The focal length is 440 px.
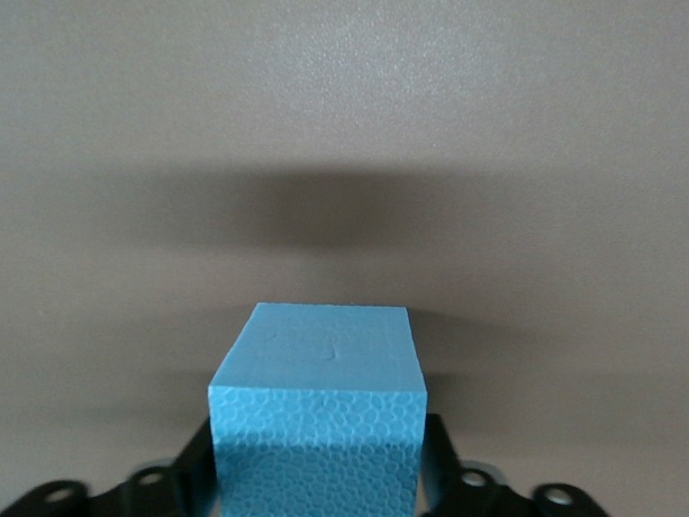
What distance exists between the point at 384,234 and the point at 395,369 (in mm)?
51

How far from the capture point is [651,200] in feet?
0.484

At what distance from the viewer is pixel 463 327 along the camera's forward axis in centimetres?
16.5

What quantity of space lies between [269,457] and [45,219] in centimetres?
11.7

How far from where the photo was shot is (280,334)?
0.464 feet

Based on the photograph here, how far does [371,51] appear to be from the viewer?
5.39 inches

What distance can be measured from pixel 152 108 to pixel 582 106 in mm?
140

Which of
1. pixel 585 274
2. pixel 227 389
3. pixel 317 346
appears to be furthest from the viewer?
pixel 585 274

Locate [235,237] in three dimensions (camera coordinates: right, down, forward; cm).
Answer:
(-3.9, -0.7, 15.7)

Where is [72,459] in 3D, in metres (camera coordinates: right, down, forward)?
(-0.119, 0.088, 0.190)

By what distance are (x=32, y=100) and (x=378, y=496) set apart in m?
0.166

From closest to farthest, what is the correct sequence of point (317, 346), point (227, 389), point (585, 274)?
point (227, 389)
point (317, 346)
point (585, 274)

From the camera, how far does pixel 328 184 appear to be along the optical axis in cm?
15.0

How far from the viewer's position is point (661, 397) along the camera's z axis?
0.171 m

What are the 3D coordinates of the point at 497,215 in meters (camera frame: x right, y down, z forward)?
(0.053, -0.015, 0.151)

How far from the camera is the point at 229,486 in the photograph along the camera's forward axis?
0.121 metres

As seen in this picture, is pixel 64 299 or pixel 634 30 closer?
pixel 634 30

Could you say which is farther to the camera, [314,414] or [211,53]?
[211,53]

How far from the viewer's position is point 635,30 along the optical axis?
0.132 m

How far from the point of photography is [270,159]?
5.83 inches

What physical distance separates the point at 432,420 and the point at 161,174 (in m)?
0.125

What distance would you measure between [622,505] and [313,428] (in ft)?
0.537
